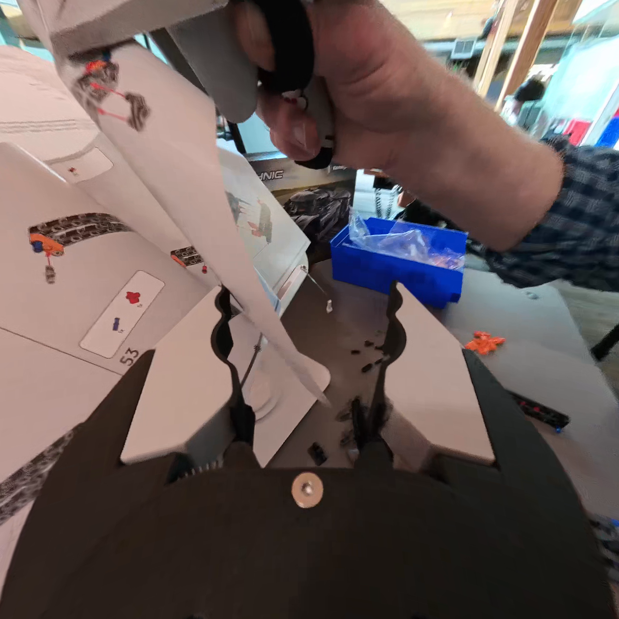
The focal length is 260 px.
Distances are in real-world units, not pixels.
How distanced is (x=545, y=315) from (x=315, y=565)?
28.59 inches

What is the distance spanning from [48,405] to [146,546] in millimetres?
145

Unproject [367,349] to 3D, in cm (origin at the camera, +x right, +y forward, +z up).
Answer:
(10.4, 47.1, -7.2)

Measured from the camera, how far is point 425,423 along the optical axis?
0.213 feet

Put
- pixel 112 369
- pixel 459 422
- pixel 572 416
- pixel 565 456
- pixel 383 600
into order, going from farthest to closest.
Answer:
1. pixel 572 416
2. pixel 565 456
3. pixel 112 369
4. pixel 459 422
5. pixel 383 600

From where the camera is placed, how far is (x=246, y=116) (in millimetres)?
137

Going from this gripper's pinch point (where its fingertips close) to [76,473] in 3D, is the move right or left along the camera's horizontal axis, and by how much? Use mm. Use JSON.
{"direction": "left", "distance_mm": 50}

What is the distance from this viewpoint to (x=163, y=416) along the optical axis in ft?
0.218

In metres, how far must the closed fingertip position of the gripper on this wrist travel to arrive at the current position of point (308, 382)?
0.063

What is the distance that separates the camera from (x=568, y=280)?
0.254 meters

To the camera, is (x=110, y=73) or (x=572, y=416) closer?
(x=110, y=73)

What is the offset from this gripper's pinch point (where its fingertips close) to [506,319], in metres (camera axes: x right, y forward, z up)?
(0.413, 0.393, -0.037)

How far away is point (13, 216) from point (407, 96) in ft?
0.751

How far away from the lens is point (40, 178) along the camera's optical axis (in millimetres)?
153

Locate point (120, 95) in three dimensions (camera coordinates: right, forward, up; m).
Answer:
(-0.069, 0.094, 0.078)

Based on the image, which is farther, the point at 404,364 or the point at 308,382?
the point at 308,382

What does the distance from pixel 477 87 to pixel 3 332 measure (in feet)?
18.719

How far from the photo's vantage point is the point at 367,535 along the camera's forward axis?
0.143ft

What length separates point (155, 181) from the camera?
10.2cm

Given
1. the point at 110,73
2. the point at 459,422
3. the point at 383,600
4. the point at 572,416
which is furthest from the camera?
the point at 572,416

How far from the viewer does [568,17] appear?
380.1cm

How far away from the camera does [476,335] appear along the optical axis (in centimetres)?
50.1

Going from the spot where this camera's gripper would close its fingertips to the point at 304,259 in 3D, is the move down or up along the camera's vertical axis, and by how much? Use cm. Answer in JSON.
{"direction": "up", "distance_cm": 5.9}

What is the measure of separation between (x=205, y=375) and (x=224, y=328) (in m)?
0.028

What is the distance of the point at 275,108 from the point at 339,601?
8.22 inches

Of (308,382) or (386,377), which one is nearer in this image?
(386,377)

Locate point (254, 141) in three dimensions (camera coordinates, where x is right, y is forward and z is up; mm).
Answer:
(-143, 674, 436)
